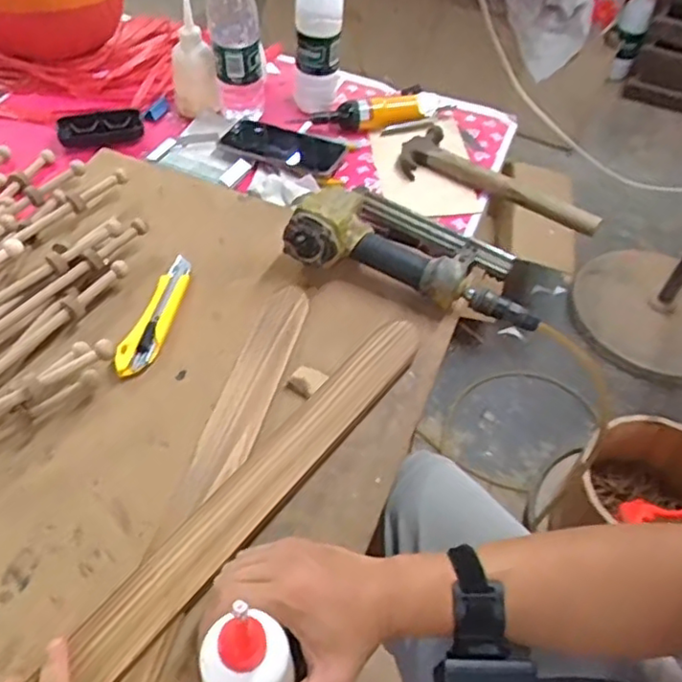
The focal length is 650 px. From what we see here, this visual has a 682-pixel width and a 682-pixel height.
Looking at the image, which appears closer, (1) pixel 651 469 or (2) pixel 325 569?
(2) pixel 325 569

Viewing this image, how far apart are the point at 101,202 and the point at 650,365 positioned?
114.6 cm

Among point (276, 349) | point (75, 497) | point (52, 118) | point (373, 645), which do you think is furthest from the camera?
point (52, 118)

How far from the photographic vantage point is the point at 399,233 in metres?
0.732

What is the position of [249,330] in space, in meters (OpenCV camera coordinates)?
(-0.093, -0.010, 0.663)

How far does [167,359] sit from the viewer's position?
639mm

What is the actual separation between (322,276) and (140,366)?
0.704 feet

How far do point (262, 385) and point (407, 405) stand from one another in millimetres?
140

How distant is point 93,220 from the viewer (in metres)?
0.745

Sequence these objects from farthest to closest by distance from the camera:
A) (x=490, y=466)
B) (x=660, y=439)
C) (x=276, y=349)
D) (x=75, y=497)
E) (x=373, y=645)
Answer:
(x=490, y=466), (x=660, y=439), (x=276, y=349), (x=75, y=497), (x=373, y=645)

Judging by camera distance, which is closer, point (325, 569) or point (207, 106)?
point (325, 569)

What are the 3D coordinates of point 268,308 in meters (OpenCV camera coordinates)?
(-0.075, -0.033, 0.678)

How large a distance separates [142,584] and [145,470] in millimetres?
102

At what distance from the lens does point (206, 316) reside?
2.220 ft

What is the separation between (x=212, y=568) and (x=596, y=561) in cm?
28.3

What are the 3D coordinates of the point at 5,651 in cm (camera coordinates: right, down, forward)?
(-24.4, 22.6, 47.4)

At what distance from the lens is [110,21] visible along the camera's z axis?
3.024ft

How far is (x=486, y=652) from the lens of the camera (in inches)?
18.54

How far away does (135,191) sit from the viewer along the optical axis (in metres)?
0.750

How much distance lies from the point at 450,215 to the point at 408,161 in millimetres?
90

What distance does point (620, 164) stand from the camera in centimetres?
173.9

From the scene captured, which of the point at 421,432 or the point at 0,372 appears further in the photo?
the point at 421,432

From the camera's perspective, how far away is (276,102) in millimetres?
939
